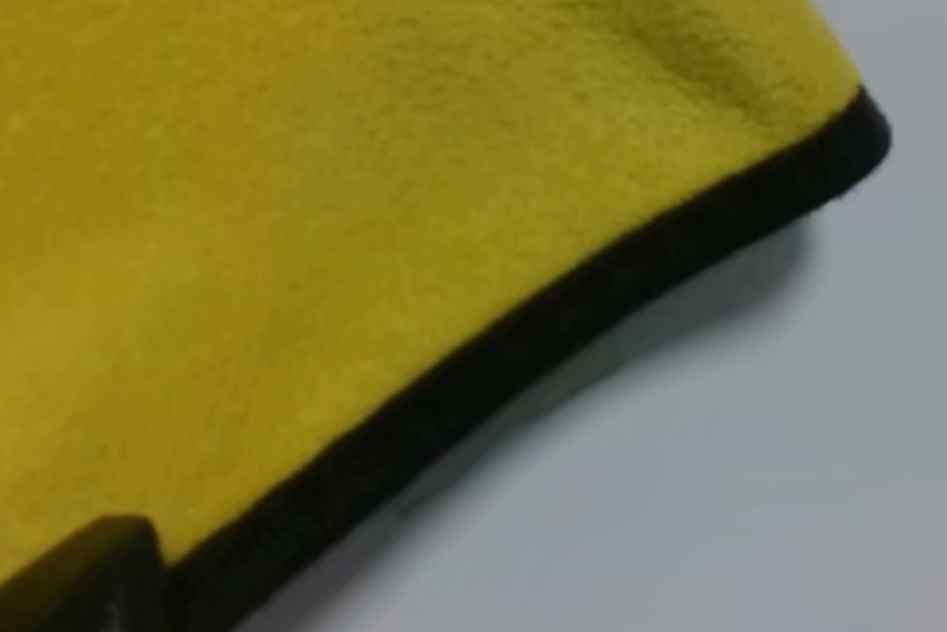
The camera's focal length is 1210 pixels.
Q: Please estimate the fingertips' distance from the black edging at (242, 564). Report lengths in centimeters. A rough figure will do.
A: 5 cm
